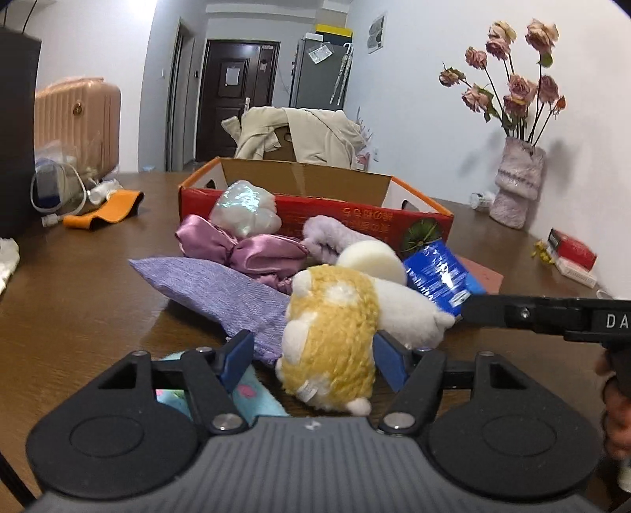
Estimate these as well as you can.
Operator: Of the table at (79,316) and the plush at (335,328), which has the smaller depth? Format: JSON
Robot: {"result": "plush"}
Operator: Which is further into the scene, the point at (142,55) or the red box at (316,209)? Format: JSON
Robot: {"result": "point at (142,55)"}
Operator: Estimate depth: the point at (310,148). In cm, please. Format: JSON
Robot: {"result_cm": 113.7}
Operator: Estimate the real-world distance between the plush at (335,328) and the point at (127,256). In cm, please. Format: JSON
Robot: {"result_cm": 25.5}
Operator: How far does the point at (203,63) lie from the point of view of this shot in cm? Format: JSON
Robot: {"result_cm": 362.5}
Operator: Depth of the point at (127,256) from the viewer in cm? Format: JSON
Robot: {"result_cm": 28.0}
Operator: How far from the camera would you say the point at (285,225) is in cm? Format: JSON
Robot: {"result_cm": 32.1}
